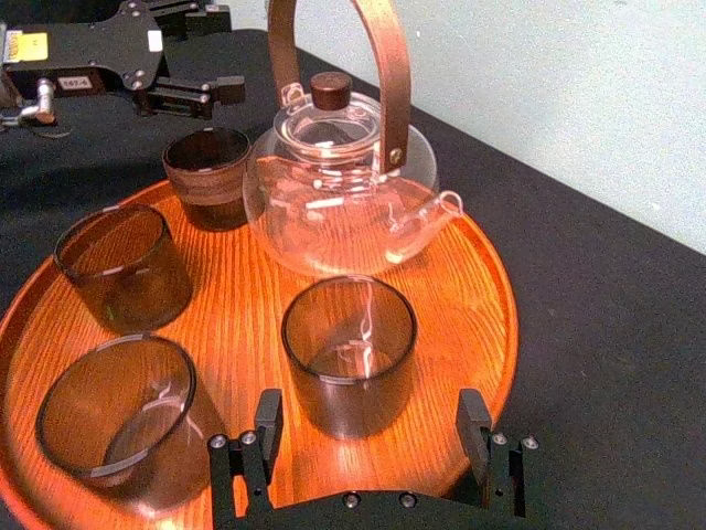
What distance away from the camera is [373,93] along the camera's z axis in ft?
1.788

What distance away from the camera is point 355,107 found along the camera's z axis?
0.920 feet

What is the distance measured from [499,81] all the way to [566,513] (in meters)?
0.362

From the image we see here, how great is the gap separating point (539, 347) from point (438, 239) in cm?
11.2

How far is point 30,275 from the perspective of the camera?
1.098 feet

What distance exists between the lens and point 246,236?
0.352 metres

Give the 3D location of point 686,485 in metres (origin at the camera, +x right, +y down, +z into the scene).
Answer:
(0.161, 0.104, 0.210)

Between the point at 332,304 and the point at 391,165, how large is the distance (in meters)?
0.087

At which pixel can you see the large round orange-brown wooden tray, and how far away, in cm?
[484,297], 29.4 cm

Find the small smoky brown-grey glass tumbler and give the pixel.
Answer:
(350, 353)

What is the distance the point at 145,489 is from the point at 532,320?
23.6 centimetres

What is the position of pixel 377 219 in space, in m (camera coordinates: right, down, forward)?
(0.014, -0.032, 0.269)

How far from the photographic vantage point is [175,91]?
29.6 centimetres

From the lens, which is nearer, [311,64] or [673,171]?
[673,171]

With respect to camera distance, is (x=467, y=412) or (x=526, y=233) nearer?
(x=467, y=412)

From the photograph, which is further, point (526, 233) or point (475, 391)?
point (526, 233)

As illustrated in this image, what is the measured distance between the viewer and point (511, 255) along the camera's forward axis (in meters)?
0.328

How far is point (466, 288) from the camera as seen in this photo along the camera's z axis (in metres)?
0.301

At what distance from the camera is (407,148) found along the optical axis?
250 millimetres
